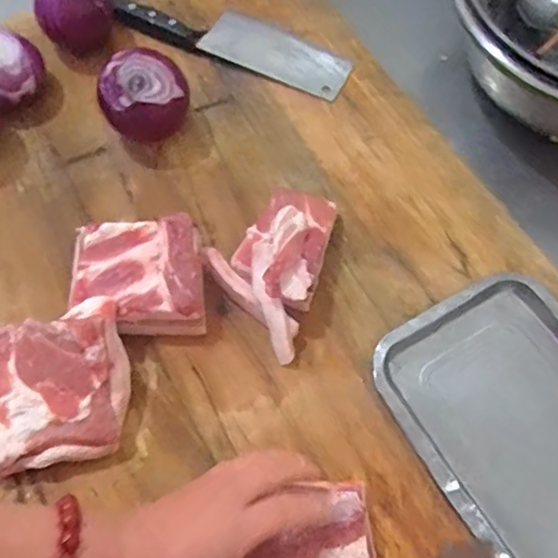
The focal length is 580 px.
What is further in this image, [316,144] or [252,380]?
[316,144]

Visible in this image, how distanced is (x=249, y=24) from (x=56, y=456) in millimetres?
533

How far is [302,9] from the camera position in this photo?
2.406ft

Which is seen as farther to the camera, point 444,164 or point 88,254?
point 444,164

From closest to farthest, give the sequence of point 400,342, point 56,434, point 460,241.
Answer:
point 56,434 → point 400,342 → point 460,241

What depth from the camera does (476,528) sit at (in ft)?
1.510

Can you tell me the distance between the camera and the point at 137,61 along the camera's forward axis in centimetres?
58.5

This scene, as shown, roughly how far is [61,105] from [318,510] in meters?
0.515

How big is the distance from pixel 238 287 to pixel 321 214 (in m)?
0.111

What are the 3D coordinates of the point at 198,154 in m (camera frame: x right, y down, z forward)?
(-0.088, -0.136, 0.638)

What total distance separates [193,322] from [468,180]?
328 millimetres

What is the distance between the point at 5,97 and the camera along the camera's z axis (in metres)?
0.615

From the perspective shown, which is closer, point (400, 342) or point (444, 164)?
point (400, 342)

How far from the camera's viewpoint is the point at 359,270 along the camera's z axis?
0.580 m

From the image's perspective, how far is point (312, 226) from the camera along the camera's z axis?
1.830 feet

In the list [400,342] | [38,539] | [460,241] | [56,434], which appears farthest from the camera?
[460,241]

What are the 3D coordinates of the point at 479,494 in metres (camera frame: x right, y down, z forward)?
(0.168, 0.181, 0.489)

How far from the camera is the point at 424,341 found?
0.539 meters

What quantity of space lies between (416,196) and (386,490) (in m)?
0.295

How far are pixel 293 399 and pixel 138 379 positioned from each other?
14.3cm

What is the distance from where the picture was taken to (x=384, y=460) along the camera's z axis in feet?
1.627

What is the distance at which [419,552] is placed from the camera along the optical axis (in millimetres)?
463

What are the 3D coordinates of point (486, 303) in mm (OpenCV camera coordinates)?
(194, 23, 547)
